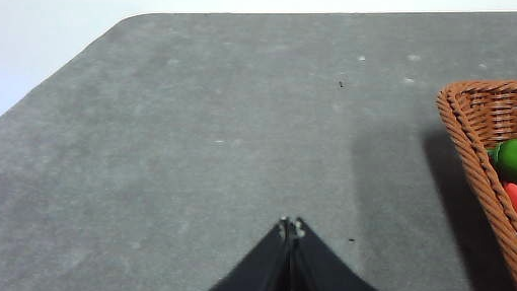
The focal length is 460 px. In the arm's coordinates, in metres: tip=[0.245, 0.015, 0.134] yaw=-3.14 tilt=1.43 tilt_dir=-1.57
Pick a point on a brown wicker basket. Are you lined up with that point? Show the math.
Brown wicker basket: at (491, 200)
Going straight down, the gripper lands: below the picture
Gap right in the picture ≈ 0.103 m
Gap up in the picture ≈ 0.105 m
Picture right, in the arm's axes = (cos(yaw), sin(yaw)) = (cos(-3.14), sin(-3.14)) = (-1.000, -0.002)
Picture up, in the arm's axes = (-sin(yaw), cos(yaw)) = (0.002, -1.000)
Move = gap right × picture right + gap up × picture up = 0.103 × (-1.000, -0.002) + 0.105 × (0.002, -1.000) = (-0.103, -0.105) m
Target = tip + move = (0.245, 0.015) + (-0.103, -0.105) = (0.142, -0.090) m
Length of the move = √((-0.103)² + (-0.105)²) = 0.147 m
Lined up (within 0.02 m)? 0.147 ≥ 0.02, so no
